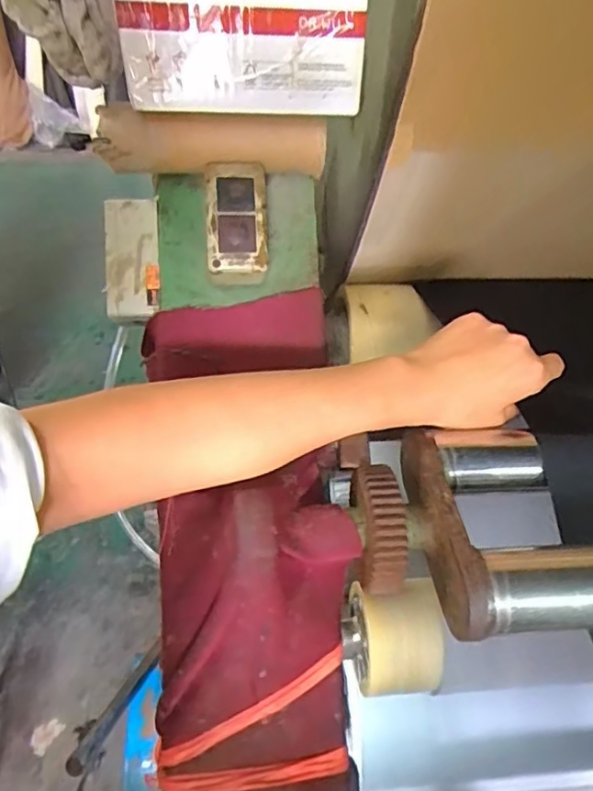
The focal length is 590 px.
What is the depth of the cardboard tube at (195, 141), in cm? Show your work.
Opposite edges: (92, 142), (326, 153)
Real span ~ 16.3 cm
Span in pixels = sqrt((326 - 92)**2 + (153 - 142)**2) = 234 px
Distance = focal length * real span / span in pixels = 590 * 16.3 / 234 = 41.1 cm
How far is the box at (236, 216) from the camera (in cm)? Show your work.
Opposite edges: (235, 164), (238, 282)
Real span ~ 8.2 cm
Span in pixels = sqrt((238 - 235)**2 + (282 - 164)**2) = 118 px
Distance = focal length * real span / span in pixels = 590 * 8.2 / 118 = 41.0 cm
